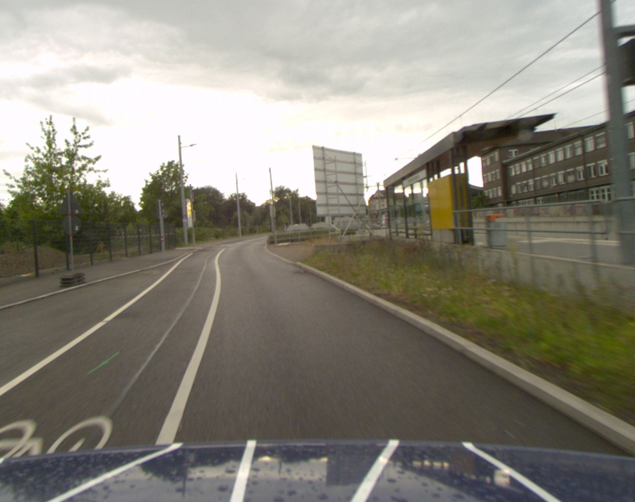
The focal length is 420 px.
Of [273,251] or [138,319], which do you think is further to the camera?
[273,251]

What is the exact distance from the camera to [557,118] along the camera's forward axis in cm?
1130

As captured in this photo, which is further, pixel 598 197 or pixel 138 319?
pixel 598 197

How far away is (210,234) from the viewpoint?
184ft

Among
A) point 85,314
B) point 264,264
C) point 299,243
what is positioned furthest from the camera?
point 299,243

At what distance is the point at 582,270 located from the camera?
7.10 meters

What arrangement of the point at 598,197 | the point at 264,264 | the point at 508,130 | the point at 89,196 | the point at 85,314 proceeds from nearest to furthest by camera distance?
the point at 85,314 → the point at 508,130 → the point at 264,264 → the point at 89,196 → the point at 598,197

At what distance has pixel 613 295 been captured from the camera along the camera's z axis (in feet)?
20.7

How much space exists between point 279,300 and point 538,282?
494 cm

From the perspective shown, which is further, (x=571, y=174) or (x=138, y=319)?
(x=571, y=174)

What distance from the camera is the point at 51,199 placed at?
111 feet

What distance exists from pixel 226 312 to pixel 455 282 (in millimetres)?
5037

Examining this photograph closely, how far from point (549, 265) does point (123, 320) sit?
7653 millimetres

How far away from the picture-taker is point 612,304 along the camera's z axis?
5.55m

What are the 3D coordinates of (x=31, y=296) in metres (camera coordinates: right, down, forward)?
(-7.94, 1.26, 10.57)

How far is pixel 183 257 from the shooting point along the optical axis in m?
23.6

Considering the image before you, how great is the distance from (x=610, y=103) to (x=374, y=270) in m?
6.20

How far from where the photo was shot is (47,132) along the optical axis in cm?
3465

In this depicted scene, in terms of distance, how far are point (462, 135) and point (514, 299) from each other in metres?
5.31

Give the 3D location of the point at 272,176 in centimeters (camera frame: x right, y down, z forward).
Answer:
(-408, -631, 3502)

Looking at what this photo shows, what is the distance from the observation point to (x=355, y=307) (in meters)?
8.54

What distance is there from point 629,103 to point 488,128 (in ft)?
17.7

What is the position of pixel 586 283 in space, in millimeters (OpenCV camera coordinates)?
(3819, 446, 6900)
